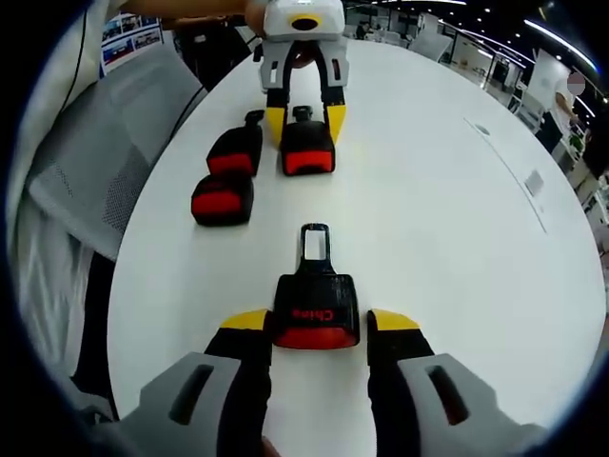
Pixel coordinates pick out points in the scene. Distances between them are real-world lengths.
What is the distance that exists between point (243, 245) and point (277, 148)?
132mm

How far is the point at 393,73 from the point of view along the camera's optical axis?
0.44 metres

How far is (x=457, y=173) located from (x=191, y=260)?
32.5 cm

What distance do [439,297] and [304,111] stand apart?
0.898ft

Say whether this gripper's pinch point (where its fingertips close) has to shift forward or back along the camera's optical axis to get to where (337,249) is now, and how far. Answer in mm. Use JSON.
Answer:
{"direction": "forward", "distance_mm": 32}

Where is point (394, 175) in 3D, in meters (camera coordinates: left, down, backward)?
(-0.093, -0.057, -0.206)

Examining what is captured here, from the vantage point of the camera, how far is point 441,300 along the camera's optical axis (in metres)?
0.13

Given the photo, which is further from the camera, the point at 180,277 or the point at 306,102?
the point at 306,102

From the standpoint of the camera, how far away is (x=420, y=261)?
151mm

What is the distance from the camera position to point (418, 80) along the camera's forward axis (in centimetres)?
42.8

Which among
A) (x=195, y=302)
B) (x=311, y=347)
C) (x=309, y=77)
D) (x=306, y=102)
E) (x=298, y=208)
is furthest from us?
(x=309, y=77)

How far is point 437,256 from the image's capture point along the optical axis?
6.00 inches

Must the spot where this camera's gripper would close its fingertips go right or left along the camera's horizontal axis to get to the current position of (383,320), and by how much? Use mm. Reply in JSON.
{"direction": "right", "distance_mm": 34}

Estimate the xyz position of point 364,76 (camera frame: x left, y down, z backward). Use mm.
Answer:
(-142, -392, -406)

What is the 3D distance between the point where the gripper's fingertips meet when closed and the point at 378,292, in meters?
0.05

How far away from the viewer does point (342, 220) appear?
173mm

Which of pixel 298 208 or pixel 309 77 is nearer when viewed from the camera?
pixel 298 208

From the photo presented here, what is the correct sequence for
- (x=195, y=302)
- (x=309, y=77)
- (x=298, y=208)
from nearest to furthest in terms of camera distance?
(x=195, y=302), (x=298, y=208), (x=309, y=77)

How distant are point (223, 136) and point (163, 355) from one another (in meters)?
0.22

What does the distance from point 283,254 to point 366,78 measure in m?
0.49

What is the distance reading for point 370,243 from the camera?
6.32 inches

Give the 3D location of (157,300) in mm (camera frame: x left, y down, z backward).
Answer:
(132, 63, -129)

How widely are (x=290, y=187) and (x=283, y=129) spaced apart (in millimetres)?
67

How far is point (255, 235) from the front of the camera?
6.50 inches

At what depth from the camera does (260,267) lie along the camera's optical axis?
0.15m

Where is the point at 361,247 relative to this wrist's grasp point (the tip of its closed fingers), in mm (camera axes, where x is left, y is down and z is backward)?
(-37, -46, -34)

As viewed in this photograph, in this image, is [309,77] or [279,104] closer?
[279,104]
